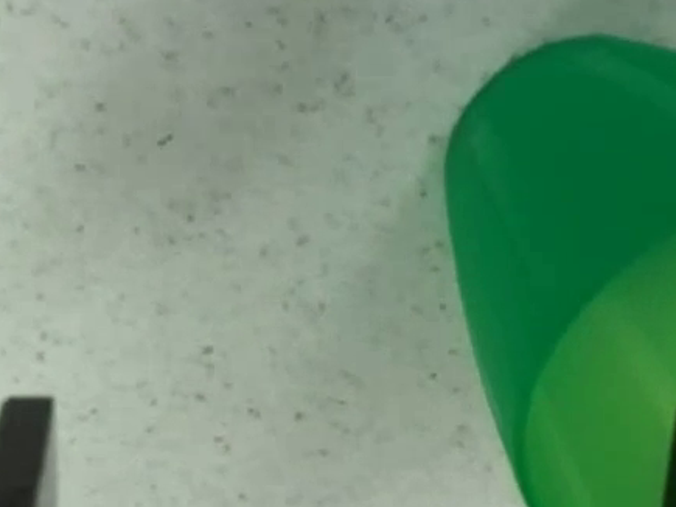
Looking at this photo, is point (111, 335) or point (421, 456) farther from where the picture was taken?
[A] point (421, 456)
[B] point (111, 335)
A
For this photo, is point (602, 95) or point (473, 412) closer to the camera?
[A] point (602, 95)
[B] point (473, 412)
A
How far away from the viewer does point (393, 263) sit?
[A] 0.75 metres
[B] 0.14 metres
[C] 0.43 metres
[D] 0.25 metres
D
the camera and point (235, 112) less than 0.32 metres apart?
[A] No
[B] Yes
B
Point (393, 263) is how far from point (602, 95)?
[A] 0.06 metres
[B] 0.05 metres
[C] 0.13 metres
[D] 0.09 metres
A
